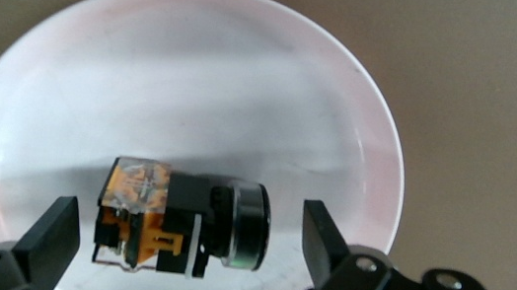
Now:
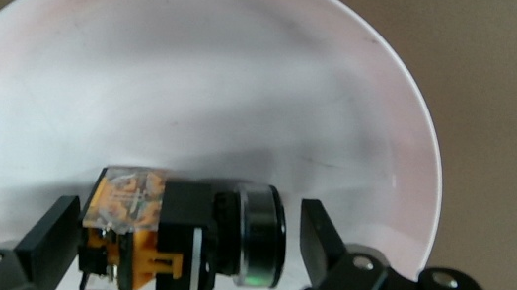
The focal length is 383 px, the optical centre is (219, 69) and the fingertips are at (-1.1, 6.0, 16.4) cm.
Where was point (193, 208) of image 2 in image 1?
[194, 197]
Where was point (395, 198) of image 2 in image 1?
[364, 198]
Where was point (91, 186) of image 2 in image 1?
[106, 173]
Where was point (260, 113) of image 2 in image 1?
[255, 121]
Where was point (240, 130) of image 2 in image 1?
[237, 134]
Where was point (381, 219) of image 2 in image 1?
[352, 213]
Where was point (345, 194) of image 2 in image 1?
[322, 192]
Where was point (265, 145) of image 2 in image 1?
[257, 148]
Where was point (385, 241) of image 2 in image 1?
[355, 230]
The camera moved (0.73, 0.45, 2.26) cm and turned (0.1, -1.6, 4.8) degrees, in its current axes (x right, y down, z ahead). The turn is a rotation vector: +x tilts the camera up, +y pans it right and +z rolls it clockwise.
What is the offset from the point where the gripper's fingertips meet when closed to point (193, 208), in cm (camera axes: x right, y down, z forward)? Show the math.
Same point in image 1: (194, 197)
Lens distortion: small
Corrected for the turn = (194, 197) rotated by (-0.1, 1.6, -4.8) degrees = (216, 199)
Parallax in x = 216 - 193 = 23 px
Pixels from centre = 216 - 219 = -3 px
Depth = (focal length * move right - pixels from centre * move ahead) / parallax = (383 * 0.73 - (-3) * 2.26) / 23 = (279.59 - (-6.78)) / 23 = 286.37 / 23 = 12.5 cm
Right of the camera = (x - centre x) * depth / focal length = (193 - 219) * 12.5 / 383 = -0.8 cm
Down from the camera = (y - centre y) * depth / focal length = (208 - 69) * 12.5 / 383 = 4.5 cm
From the fingertips = (right, down, depth) - fingertips = (-0.8, 4.5, 12.5) - (-1.1, 6.0, 16.4) = (0.3, -1.5, -3.9) cm
Between the fingers? no
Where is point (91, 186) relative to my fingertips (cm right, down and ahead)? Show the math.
Same point in image 1: (106, 173)
Lens distortion: small
Corrected for the turn = (106, 173) rotated by (-0.1, 1.6, -4.8) degrees = (126, 182)
Parallax in x = 126 - 91 = 35 px
Pixels from centre = 126 - 219 = -93 px
Depth = (focal length * move right - pixels from centre * move ahead) / parallax = (383 * 0.73 - (-93) * 2.26) / 35 = (279.59 - (-210.18)) / 35 = 489.77 / 35 = 14.0 cm
Right of the camera = (x - centre x) * depth / focal length = (91 - 219) * 14.0 / 383 = -4.7 cm
Down from the camera = (y - centre y) * depth / focal length = (186 - 69) * 14.0 / 383 = 4.3 cm
From the fingertips = (right, down, depth) - fingertips = (-4.7, 4.3, 14.0) - (-1.1, 6.0, 16.4) = (-3.6, -1.7, -2.4) cm
Between the fingers? no
